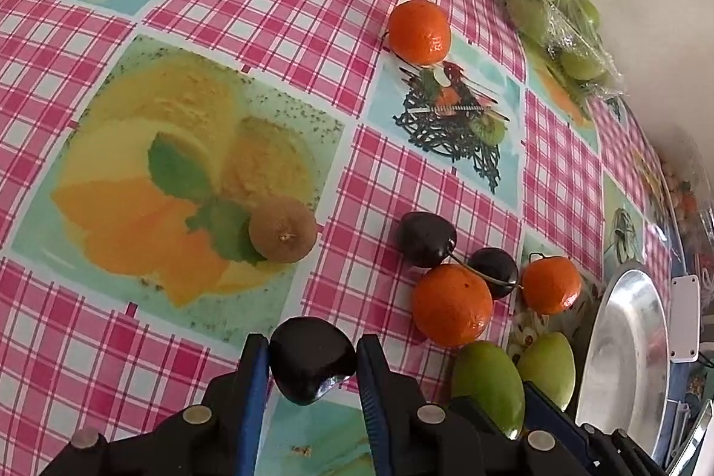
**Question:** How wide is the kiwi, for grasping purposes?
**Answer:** 25mm

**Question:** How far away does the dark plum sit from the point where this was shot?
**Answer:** 113mm

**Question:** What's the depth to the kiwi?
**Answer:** 130mm

